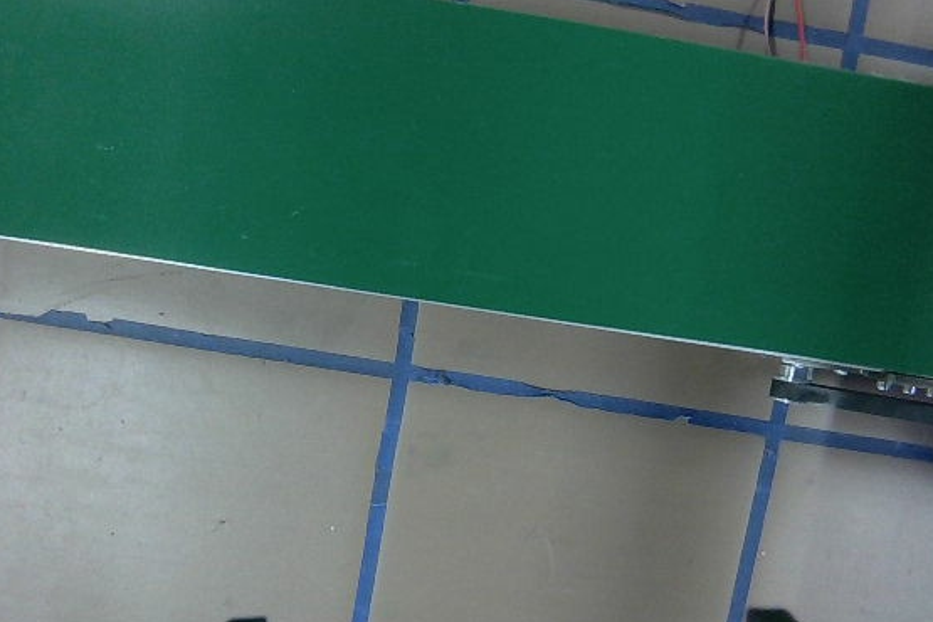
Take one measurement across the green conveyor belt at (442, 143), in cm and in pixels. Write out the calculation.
Actual span ≈ 14.6 cm
Edges: (420, 297), (463, 8)
Span in pixels = √((463 - 420)² + (297 - 8)²) = 292 px
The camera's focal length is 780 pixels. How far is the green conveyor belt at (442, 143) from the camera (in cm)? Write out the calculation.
Distance from the camera = focal length · actual span / span in pixels = 780 · 14.6 / 292 = 39.0 cm
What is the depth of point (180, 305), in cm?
47.1
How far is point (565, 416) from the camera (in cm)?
48.8
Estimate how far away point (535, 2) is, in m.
0.457
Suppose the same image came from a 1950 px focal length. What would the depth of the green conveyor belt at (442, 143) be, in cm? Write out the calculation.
Distance from the camera = focal length · actual span / span in pixels = 1950 · 14.6 / 292 = 97.5 cm
